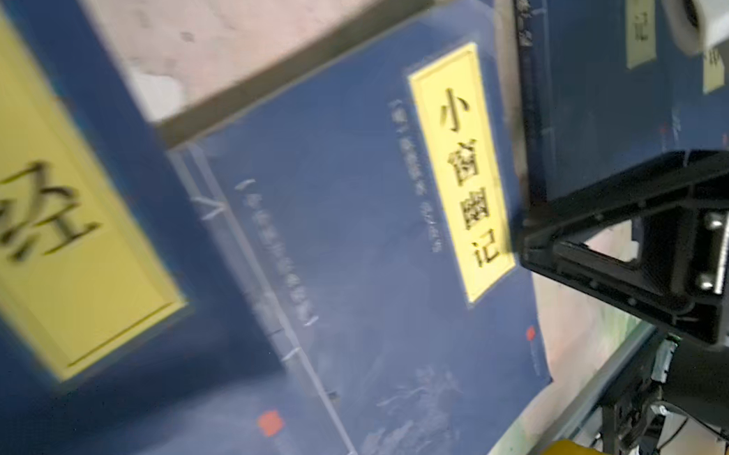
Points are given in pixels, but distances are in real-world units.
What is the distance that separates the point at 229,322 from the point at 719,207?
0.171 metres

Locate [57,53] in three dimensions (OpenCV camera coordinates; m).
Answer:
(-0.058, -0.030, 0.095)

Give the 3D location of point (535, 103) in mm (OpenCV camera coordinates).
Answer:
(81, -53, 233)

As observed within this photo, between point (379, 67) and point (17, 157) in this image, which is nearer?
point (17, 157)

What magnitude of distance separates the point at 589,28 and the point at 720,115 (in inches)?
8.42

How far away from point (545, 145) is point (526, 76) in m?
0.033

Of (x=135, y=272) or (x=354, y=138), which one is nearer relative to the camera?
(x=135, y=272)

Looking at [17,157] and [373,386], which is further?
[373,386]

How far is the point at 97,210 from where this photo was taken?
0.100 metres

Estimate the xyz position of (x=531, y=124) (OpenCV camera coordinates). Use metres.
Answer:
(0.081, -0.044, 0.236)

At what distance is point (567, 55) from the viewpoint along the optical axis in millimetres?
242

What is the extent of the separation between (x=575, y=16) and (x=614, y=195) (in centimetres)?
9.9

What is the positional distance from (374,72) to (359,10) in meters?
0.025

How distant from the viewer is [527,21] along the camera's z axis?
8.82 inches

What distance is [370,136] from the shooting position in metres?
0.159

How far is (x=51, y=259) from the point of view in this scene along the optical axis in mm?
97

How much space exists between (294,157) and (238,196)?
2.1 centimetres

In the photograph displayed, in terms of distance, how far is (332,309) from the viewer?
0.155 metres

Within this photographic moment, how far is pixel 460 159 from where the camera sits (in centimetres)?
18.4

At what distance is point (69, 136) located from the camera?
97 millimetres

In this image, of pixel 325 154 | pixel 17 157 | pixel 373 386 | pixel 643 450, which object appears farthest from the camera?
pixel 643 450

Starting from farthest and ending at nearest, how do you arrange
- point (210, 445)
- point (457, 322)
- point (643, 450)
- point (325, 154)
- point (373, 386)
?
point (643, 450), point (457, 322), point (373, 386), point (325, 154), point (210, 445)

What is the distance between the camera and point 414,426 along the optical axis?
0.187 metres
